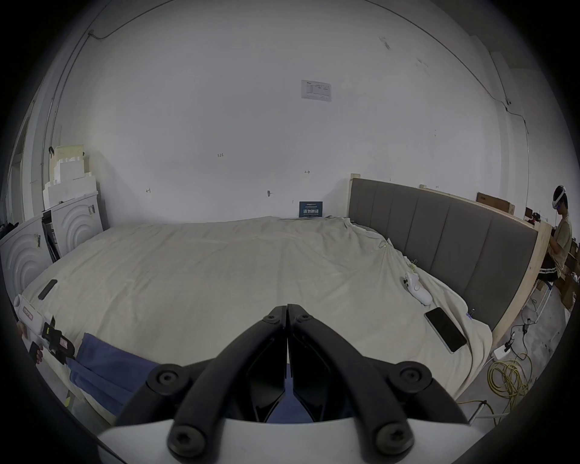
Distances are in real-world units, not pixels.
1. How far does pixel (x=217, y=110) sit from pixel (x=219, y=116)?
2.2 in.
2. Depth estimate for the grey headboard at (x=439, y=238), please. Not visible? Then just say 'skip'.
17.0 in.
